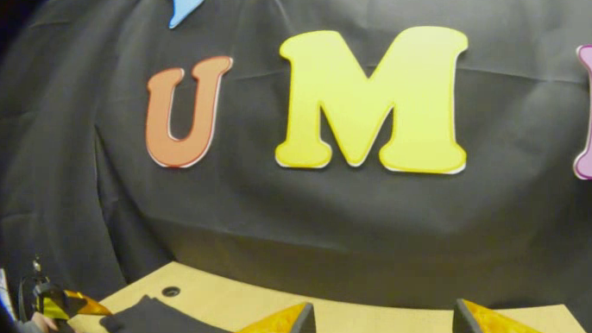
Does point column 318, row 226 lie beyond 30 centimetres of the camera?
yes
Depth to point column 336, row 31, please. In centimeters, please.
approximately 53.7 centimetres
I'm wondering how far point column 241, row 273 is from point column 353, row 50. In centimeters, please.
approximately 70.7 centimetres
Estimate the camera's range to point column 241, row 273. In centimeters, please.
approximately 74.5 centimetres
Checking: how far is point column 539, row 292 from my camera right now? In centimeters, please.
approximately 39.9 centimetres
